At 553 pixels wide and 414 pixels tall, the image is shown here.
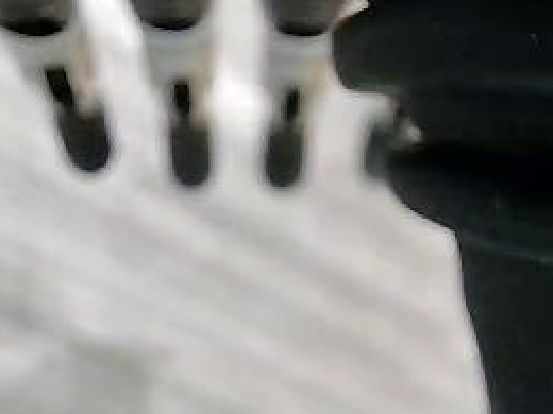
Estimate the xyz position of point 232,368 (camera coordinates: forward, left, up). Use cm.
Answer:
(59.5, 4.1, -15.4)

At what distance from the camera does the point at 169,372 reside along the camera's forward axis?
0.565 meters

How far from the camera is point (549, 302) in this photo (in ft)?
0.209

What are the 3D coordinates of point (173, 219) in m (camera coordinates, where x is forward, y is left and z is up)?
(0.625, 0.100, -0.013)

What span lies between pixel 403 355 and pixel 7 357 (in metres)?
0.405

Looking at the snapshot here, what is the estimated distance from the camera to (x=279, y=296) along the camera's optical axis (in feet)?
2.127

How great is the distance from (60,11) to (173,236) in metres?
0.504

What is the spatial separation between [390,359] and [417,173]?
2.104 feet

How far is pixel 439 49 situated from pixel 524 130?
1.0 cm

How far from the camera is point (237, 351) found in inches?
23.79

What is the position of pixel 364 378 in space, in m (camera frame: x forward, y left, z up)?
(0.657, -0.091, -0.178)

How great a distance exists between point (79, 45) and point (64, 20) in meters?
0.017

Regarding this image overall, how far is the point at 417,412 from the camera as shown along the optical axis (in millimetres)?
670

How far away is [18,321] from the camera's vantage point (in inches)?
20.58

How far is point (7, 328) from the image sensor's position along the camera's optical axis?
0.517 metres

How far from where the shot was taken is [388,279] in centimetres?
71.8

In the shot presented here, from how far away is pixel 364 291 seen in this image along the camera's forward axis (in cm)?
69.7

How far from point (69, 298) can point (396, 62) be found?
0.530 m
